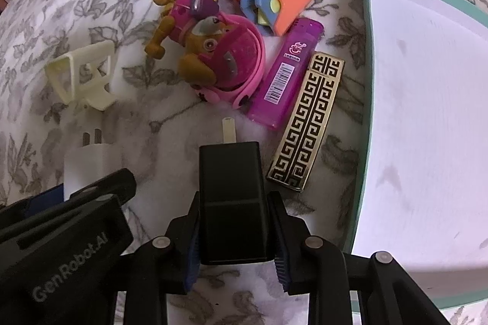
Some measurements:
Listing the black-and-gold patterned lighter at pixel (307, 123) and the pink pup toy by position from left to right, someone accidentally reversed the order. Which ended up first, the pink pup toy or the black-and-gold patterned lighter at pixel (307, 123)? The black-and-gold patterned lighter
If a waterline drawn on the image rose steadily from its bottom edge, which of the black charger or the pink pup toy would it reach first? The black charger
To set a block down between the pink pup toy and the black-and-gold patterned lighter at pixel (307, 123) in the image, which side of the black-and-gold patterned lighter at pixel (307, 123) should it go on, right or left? Left
